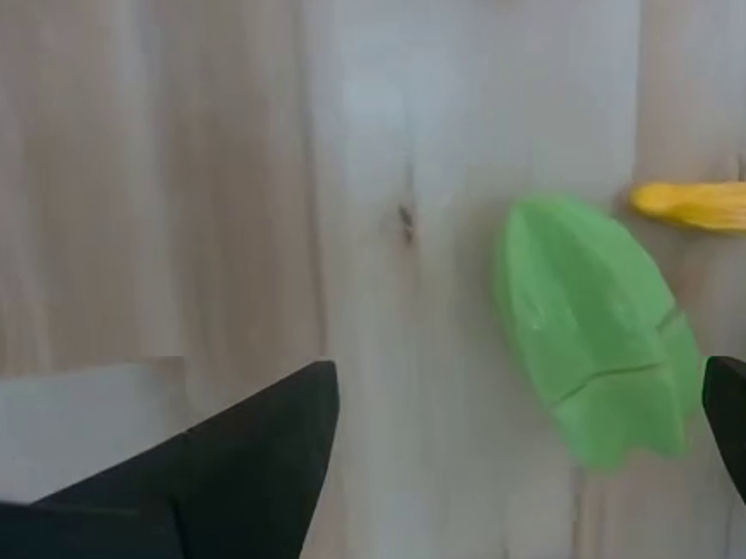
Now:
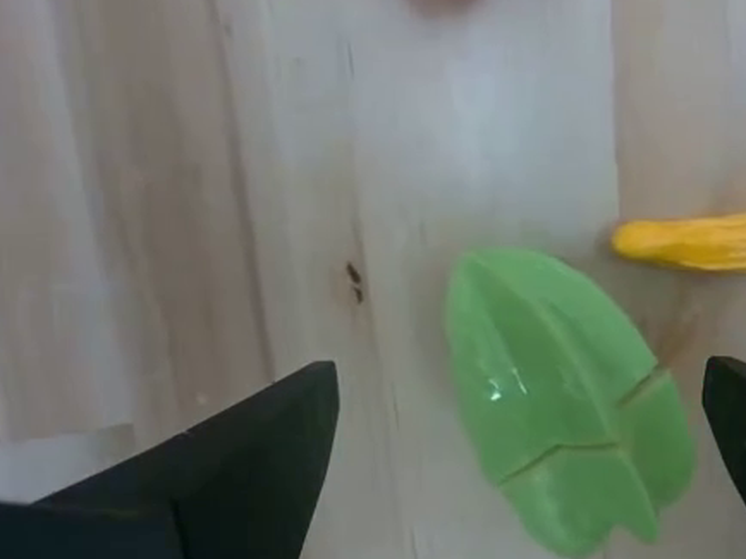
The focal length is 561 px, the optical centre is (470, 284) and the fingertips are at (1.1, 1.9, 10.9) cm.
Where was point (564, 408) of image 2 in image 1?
[610, 337]
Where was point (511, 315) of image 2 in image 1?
[566, 255]
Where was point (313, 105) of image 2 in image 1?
[374, 55]
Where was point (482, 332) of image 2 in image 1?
[535, 270]
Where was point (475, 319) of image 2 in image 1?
[530, 258]
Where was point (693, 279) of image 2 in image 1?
[689, 237]
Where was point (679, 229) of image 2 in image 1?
[688, 192]
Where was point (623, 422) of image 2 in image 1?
[664, 345]
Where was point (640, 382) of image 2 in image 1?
[667, 315]
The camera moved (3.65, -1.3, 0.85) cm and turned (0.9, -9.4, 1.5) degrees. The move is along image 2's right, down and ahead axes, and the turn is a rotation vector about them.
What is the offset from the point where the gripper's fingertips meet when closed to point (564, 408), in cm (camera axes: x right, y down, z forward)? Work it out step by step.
In image 1: (610, 337)
Lens distortion: small
With the camera's turn undone = (610, 337) rotated by (-0.9, 9.4, -1.5) degrees = (715, 344)
Shift in x = 715 - 564 = 151 px
Pixels from centre = 715 - 470 = 245 px
Depth = (focal length × move right - pixels from centre × move ahead) / shift = (561 × 3.65 - 245 × 0.85) / 151 = (2047.65 - 208.25) / 151 = 1839.4 / 151 = 12.2 cm
Right of the camera = (x - centre x) × depth / focal length = (564 - 470) × 12.2 / 561 = 2.0 cm
Down from the camera = (y - centre y) × depth / focal length = (408 - 284) × 12.2 / 561 = 2.7 cm
From the fingertips = (right, down, depth) - fingertips = (2.0, 2.7, 12.2) - (1.1, 1.9, 10.9) = (0.9, 0.8, 1.3) cm
Is that point where the fingertips would close? maybe
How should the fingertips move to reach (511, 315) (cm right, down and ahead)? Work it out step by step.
In image 1: (566, 255)
Lens distortion: small
With the camera's turn undone = (566, 255) rotated by (-0.9, 9.4, -1.5) degrees = (664, 259)
Shift in x = 664 - 511 = 153 px
Pixels from centre = 664 - 470 = 194 px
Depth = (focal length × move right - pixels from centre × move ahead) / shift = (561 × 3.65 - 194 × 0.85) / 153 = (2047.65 - 164.9) / 153 = 1882.75 / 153 = 12.3 cm
Right of the camera = (x - centre x) × depth / focal length = (511 - 470) × 12.3 / 561 = 0.9 cm
Down from the camera = (y - centre y) × depth / focal length = (315 - 284) × 12.3 / 561 = 0.7 cm
From the fingertips = (right, down, depth) - fingertips = (0.9, 0.7, 12.3) - (1.1, 1.9, 10.9) = (-0.2, -1.2, 1.4) cm
Is that point where the fingertips would close? no
